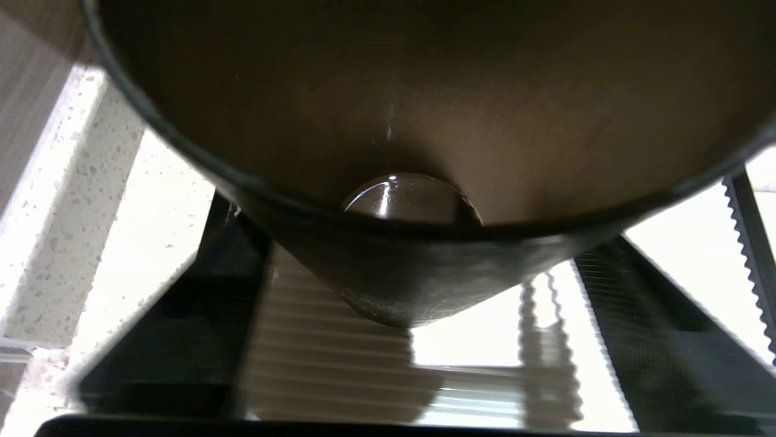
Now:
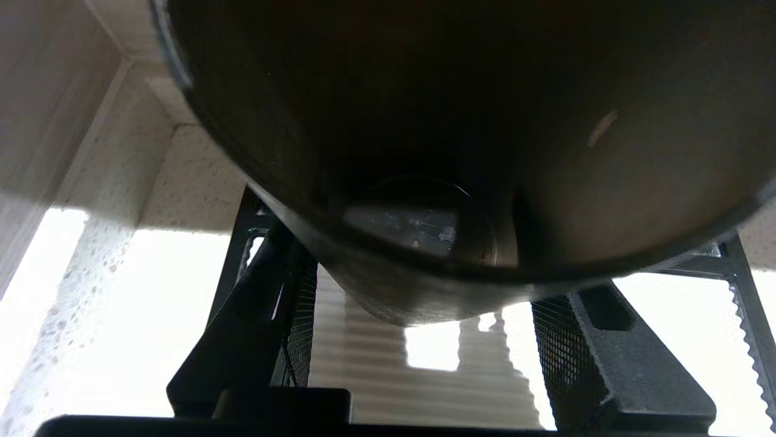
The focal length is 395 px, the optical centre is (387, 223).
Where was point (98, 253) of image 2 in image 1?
[120, 117]
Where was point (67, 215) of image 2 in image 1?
[90, 76]
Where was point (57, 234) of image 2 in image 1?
[82, 91]
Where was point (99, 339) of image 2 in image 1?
[123, 198]
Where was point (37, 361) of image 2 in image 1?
[73, 198]
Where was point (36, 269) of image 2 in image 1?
[66, 118]
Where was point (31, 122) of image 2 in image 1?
out of view
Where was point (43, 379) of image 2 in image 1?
[79, 217]
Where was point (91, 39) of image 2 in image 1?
out of view
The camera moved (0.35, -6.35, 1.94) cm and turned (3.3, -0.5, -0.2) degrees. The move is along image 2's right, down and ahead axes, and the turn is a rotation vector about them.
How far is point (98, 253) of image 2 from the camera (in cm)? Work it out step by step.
Match in image 1: (120, 117)
Lens distortion: small
Without the rotation = (120, 117) rotated by (-3.3, 0.5, 0.2) degrees = (129, 141)
Parallax in y = 141 − 253 = -112 px
Pixels from centre = 141 − 223 = -82 px
Depth = (focal length × move down − pixels from centre × move ahead) ÷ parallax = (395 × (-6.35) − (-82) × 1.94) ÷ (-112) = (-2508.25 − (-159.08)) ÷ (-112) = -2349.17 ÷ (-112) = 21.0 cm
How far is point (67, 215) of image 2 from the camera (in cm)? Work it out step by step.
Match in image 1: (90, 76)
Lens distortion: small
Without the rotation = (90, 76) rotated by (-3.3, 0.5, 0.2) degrees = (101, 101)
Parallax in y = 101 − 215 = -114 px
Pixels from centre = 101 − 223 = -122 px
Depth = (focal length × move down − pixels from centre × move ahead) ÷ parallax = (395 × (-6.35) − (-122) × 1.94) ÷ (-114) = (-2508.25 − (-236.68)) ÷ (-114) = -2271.57 ÷ (-114) = 19.9 cm
